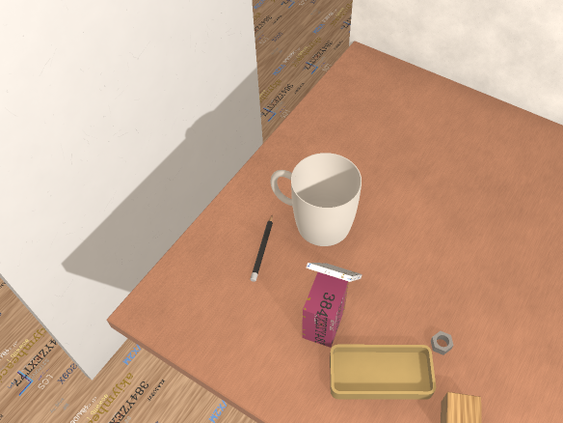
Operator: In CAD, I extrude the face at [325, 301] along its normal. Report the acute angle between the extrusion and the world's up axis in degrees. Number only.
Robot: 0
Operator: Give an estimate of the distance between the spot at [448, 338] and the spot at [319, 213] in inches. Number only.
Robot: 9
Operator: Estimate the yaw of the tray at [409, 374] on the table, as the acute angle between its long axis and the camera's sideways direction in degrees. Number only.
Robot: 1
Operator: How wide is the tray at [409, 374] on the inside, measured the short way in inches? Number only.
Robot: 2
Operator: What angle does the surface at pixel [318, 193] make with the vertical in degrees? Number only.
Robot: 8
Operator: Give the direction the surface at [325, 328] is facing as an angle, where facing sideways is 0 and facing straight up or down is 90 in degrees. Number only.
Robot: 0
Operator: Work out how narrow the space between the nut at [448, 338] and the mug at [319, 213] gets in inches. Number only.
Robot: 8
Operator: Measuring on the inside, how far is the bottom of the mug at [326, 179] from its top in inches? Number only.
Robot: 4
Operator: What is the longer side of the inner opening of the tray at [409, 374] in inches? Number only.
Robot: 5
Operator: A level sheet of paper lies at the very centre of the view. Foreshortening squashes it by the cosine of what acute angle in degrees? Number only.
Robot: 36
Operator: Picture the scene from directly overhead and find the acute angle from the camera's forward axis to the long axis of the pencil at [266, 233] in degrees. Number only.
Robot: 15
